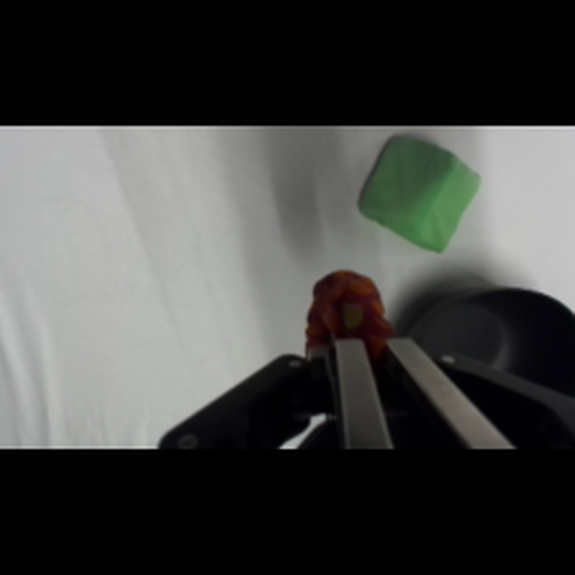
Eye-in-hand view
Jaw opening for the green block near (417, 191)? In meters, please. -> ~0.093 m.
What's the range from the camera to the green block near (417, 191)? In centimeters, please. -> ~27.6 cm.
